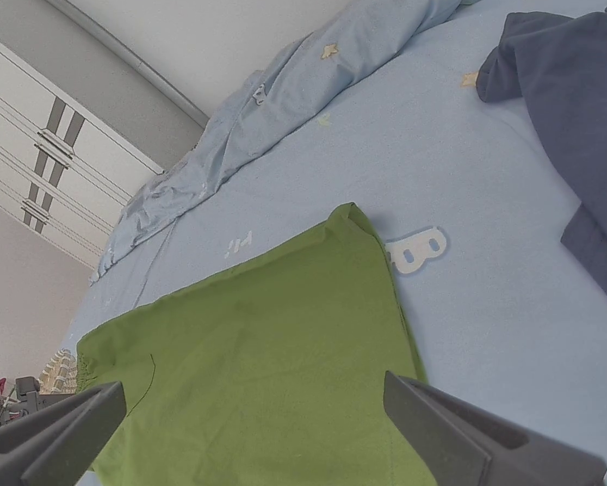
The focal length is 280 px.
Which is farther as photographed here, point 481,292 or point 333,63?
point 333,63

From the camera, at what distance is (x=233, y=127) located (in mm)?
557

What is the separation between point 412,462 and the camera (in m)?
0.116

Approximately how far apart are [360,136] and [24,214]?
8.382ft

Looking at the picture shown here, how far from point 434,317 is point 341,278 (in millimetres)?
77

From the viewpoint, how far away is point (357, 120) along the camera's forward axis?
35.6cm

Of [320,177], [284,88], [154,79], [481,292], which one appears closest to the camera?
[481,292]

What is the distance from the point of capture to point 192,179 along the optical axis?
61.5 cm

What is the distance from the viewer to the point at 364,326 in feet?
0.604

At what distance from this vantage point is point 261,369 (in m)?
0.209

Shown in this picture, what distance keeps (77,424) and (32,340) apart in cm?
367.7

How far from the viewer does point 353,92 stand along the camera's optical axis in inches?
16.30

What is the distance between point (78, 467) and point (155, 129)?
1.552m

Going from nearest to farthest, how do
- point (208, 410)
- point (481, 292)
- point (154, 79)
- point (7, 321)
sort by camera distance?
point (481, 292) → point (208, 410) → point (154, 79) → point (7, 321)

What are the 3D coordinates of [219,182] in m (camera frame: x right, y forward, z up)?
(-0.170, 0.555, 0.126)

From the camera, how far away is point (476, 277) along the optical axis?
0.159 meters

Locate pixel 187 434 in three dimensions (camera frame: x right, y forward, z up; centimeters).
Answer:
(-8.7, 18.7, -15.5)

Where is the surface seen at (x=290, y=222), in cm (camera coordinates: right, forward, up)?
(-1.5, 32.2, 2.3)

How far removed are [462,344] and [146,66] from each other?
1806 millimetres

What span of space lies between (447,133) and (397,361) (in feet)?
0.649

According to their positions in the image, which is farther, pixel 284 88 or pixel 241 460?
pixel 284 88

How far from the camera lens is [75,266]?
205.3cm

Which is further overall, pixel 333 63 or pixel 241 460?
pixel 333 63
